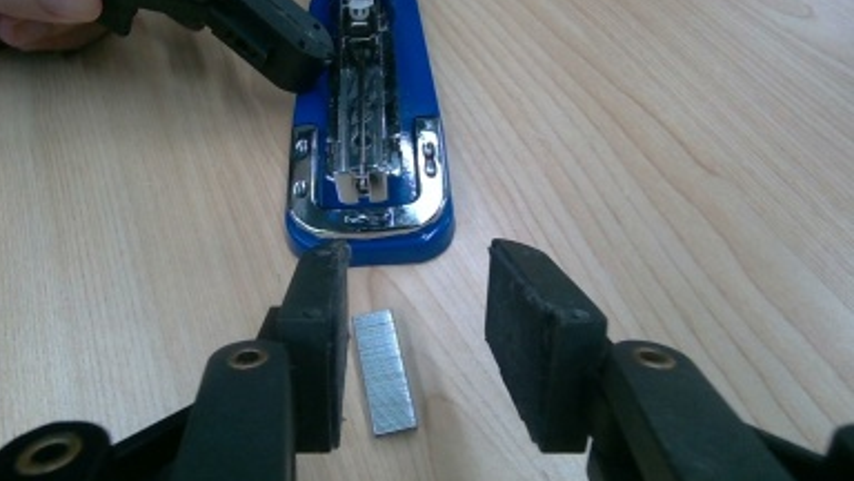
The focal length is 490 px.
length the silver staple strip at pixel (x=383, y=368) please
1.4in
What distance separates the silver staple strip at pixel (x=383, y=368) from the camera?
5.6in
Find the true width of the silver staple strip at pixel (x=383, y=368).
0.5in
